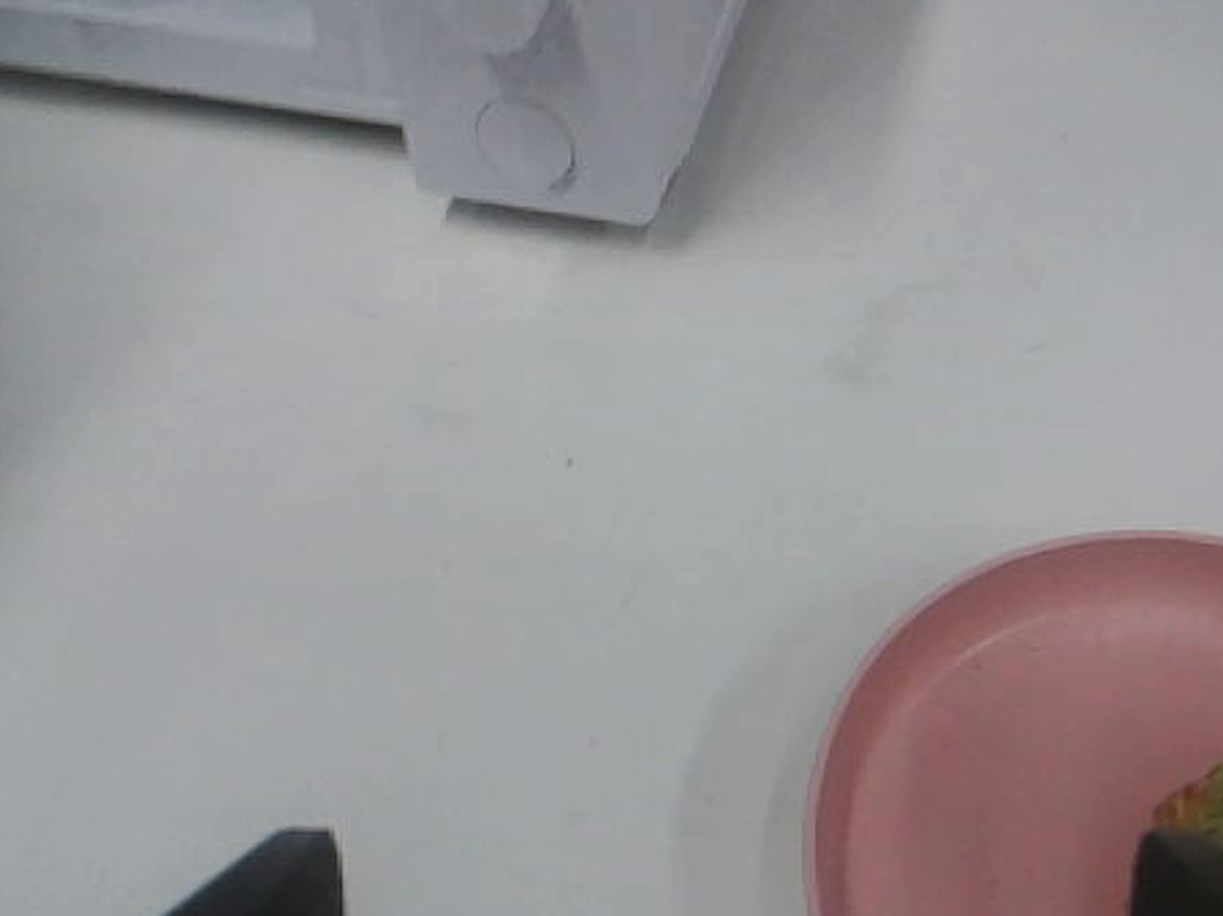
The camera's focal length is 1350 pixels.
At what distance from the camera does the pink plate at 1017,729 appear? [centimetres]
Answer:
39
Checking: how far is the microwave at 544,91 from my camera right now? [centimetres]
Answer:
46
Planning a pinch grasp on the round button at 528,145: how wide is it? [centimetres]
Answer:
4
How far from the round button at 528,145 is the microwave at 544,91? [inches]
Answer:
1
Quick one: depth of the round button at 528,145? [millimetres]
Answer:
482
